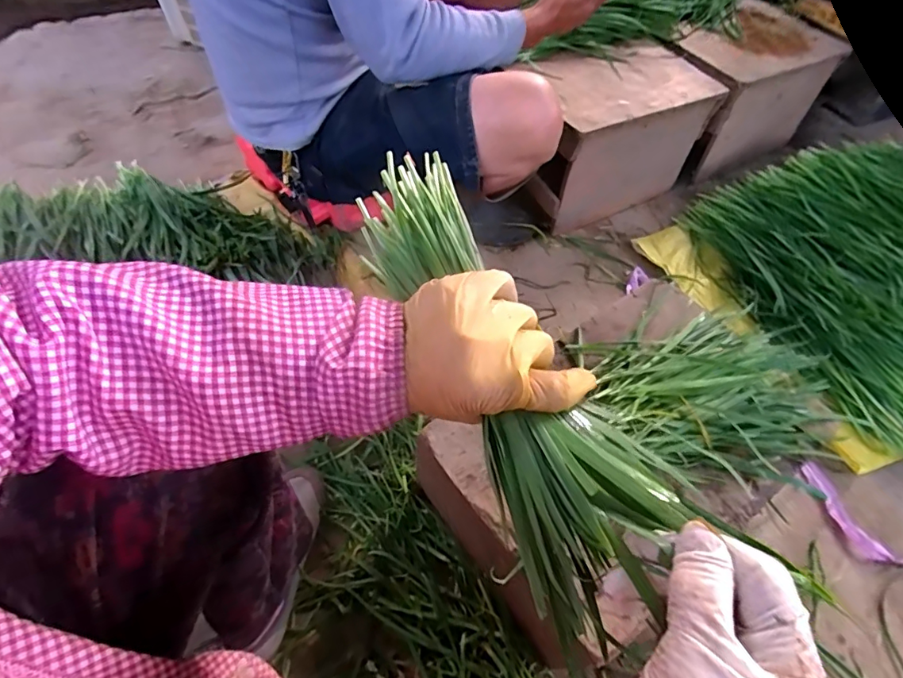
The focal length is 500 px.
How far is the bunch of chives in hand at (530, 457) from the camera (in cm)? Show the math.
Endpoints: (380, 206), (657, 607)
True span ≈ 28.9 cm
Span in pixels = √((657 − 380)² + (607 − 206)²) = 487 px
Distance = focal length × true span / span in pixels = 500 × 28.9 / 487 = 29.7 cm
